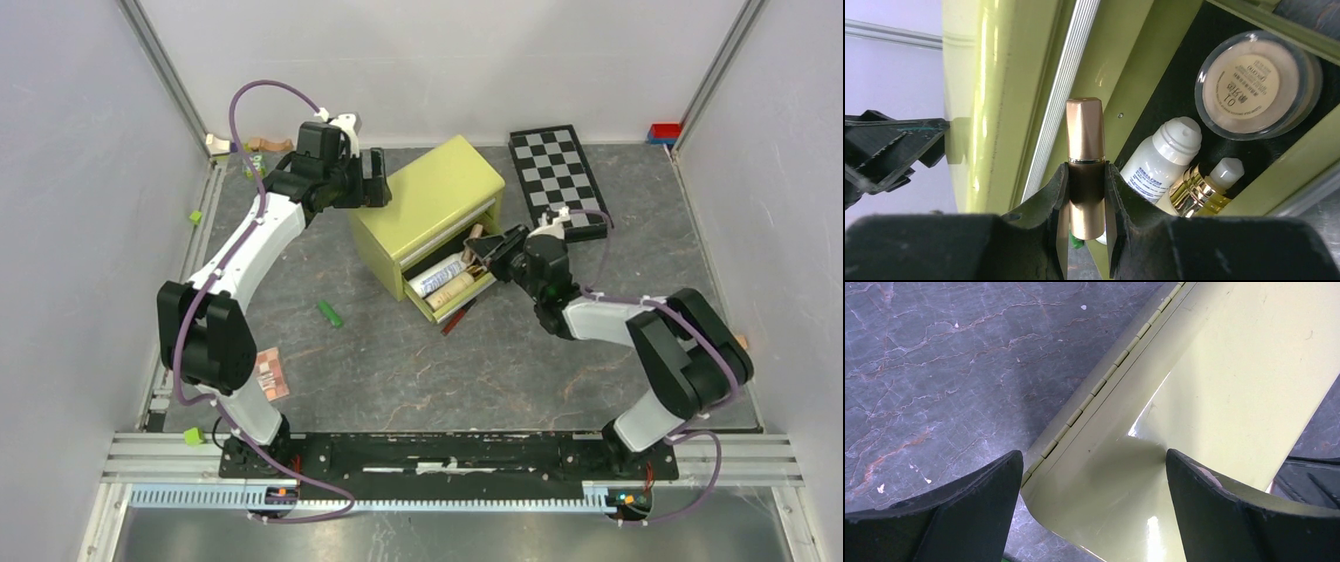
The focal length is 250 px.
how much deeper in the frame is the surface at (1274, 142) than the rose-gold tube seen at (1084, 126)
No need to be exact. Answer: 3cm.
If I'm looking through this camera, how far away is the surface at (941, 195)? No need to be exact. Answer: 68cm.
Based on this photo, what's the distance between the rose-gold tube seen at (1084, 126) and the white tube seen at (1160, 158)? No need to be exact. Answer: 9cm.
